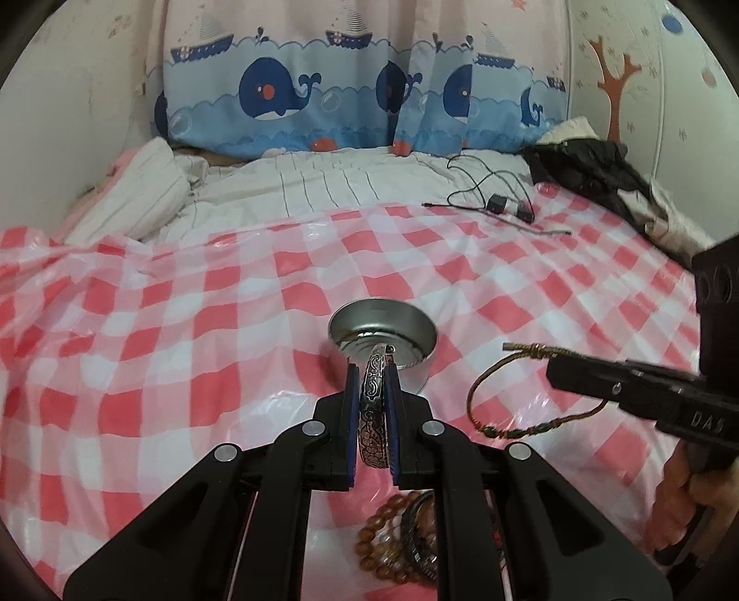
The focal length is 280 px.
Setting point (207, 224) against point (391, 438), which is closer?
point (391, 438)

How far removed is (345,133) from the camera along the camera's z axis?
925 mm

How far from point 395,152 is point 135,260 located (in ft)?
2.659

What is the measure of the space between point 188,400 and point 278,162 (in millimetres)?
759

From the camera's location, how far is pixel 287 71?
69.2cm

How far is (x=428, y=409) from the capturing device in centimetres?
9.1

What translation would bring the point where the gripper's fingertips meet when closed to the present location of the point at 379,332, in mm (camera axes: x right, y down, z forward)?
(13, -2, 167)

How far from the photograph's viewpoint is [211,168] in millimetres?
744

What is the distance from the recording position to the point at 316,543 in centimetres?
13.3

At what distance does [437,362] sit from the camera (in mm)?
279

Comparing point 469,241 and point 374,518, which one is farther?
point 469,241

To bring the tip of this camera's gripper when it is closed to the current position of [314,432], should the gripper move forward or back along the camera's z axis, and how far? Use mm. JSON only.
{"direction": "back", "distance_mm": 52}

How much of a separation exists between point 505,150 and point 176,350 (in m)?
1.207

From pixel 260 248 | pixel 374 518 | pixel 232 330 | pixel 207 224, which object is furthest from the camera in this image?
pixel 207 224

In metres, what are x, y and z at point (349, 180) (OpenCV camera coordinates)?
(-0.046, -0.315, 0.694)

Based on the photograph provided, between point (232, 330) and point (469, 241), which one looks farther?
point (469, 241)

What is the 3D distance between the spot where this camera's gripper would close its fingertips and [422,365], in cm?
10.9

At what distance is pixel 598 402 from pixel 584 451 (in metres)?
0.063

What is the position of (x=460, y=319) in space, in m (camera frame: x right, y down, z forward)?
(0.108, 0.021, 0.316)

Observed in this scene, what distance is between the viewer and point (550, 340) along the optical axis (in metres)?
0.273

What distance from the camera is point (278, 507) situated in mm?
49

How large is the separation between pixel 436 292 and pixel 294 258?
216 millimetres

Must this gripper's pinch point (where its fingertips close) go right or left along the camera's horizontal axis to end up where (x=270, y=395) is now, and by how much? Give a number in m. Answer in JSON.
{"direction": "left", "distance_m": 0.077}

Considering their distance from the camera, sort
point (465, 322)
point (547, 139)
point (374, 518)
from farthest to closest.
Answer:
point (547, 139) > point (465, 322) > point (374, 518)

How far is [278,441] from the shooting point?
7.3cm

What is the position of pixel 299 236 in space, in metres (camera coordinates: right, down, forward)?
(-0.111, -0.107, 0.453)

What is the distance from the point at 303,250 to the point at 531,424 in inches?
15.30
